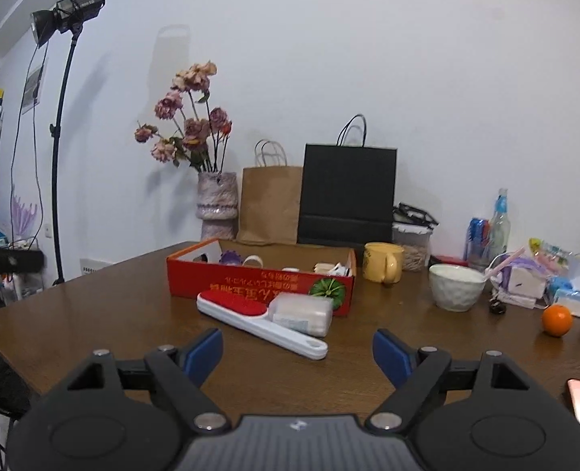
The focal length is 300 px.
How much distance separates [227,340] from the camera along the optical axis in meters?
0.377

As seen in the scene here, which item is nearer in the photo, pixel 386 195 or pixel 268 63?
pixel 386 195

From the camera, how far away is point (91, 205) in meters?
1.229

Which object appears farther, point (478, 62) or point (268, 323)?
point (478, 62)

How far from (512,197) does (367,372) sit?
0.787m

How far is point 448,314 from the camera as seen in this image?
0.478 meters

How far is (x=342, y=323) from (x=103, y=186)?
1258 millimetres

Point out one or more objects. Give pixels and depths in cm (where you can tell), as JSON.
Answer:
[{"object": "light stand", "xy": [55, 142], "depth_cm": 80.2}, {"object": "red cardboard box", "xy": [259, 286], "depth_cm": 47.9}, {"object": "flower vase", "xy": [217, 198], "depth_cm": 88.8}, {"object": "brown table", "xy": [138, 318], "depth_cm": 41.5}, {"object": "clear plastic case", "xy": [303, 314]}, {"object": "black bag", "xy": [347, 196], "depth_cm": 78.2}]

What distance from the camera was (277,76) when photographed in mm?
899

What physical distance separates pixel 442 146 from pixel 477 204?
0.673 ft

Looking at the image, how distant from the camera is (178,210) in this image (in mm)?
1078

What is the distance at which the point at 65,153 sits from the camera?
1258 millimetres

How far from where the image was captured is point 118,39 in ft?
3.515

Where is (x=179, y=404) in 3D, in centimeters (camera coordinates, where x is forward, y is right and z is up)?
(5.8, -2.6, -3.8)

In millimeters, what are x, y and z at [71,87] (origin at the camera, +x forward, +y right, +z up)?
(1201, -1228, 867)

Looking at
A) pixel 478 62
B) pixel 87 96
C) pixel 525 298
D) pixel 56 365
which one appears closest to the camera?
pixel 56 365

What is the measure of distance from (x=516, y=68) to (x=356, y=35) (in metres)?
0.550

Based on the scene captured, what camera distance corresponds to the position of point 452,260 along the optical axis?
753 millimetres
